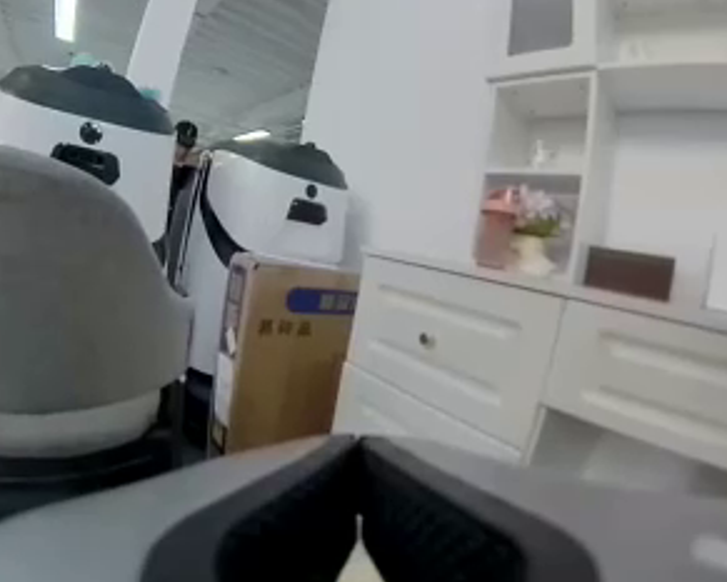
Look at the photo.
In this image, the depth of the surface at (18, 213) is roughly 10 in.
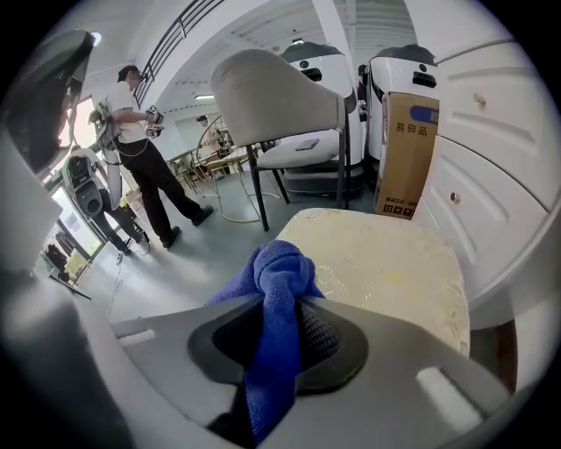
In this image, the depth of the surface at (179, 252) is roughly 38 in.
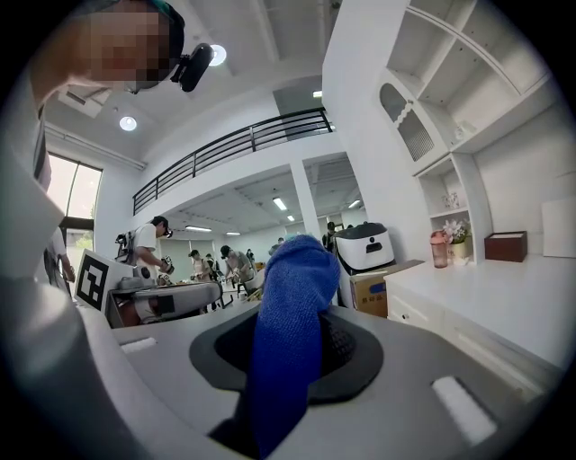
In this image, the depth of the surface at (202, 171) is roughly 98 in.
